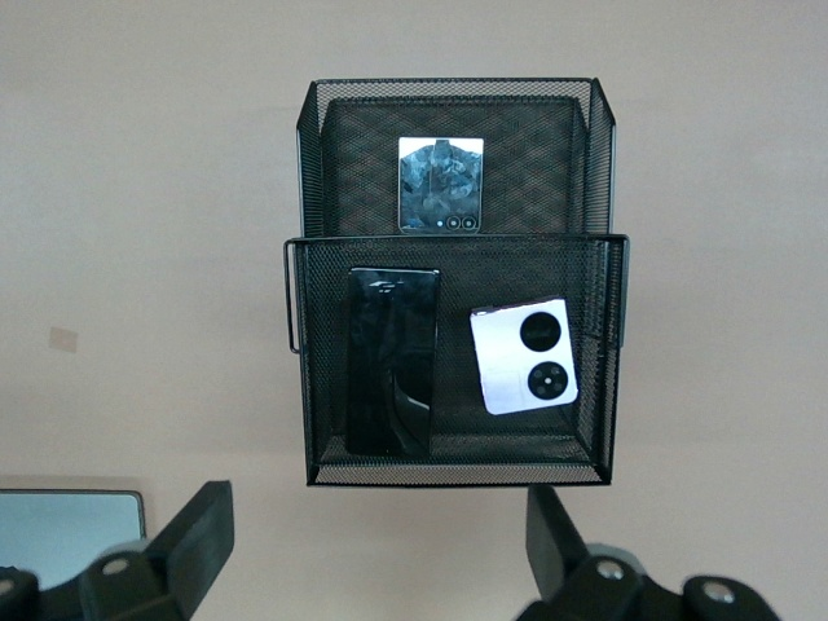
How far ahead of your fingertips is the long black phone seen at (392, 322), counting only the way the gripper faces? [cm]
About 23.3 centimeters
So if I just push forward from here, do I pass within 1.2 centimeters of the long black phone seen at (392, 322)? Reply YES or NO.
NO
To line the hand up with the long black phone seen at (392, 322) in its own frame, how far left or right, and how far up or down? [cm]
0.6 centimeters to the left and 2.5 centimeters up
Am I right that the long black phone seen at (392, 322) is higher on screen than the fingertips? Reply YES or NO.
YES
